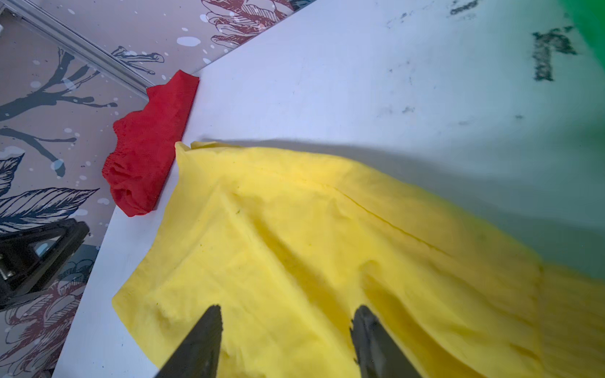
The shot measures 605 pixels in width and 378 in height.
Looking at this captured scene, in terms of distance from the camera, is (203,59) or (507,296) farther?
(203,59)

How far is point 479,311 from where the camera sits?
0.502 feet

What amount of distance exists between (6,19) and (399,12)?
842 millimetres

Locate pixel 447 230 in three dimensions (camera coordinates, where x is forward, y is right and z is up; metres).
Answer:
(0.170, 0.095, -0.025)

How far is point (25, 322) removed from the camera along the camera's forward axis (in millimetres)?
530

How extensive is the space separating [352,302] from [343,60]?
0.903 ft

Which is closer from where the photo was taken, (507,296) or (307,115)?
(507,296)

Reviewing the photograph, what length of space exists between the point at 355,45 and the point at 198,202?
1.059 feet

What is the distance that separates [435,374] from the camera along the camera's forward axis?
0.158 meters

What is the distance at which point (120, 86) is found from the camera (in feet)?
2.275

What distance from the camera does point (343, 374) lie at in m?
0.201

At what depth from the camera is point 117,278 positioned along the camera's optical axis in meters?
0.493

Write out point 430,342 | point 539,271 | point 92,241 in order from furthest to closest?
point 92,241 → point 430,342 → point 539,271

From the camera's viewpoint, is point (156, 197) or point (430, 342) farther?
point (156, 197)

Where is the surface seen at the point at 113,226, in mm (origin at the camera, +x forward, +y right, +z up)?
(588, -473, -88)

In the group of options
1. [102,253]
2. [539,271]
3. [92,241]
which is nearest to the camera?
[539,271]

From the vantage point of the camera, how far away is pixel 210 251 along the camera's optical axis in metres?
0.344

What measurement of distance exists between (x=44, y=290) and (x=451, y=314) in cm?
41.6

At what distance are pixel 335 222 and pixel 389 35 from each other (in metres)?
0.222

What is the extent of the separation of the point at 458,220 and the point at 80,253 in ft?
2.716

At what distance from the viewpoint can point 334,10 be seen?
367 mm

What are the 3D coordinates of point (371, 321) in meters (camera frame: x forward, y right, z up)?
(0.085, 0.023, -0.041)

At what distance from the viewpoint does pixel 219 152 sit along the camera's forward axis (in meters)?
0.378
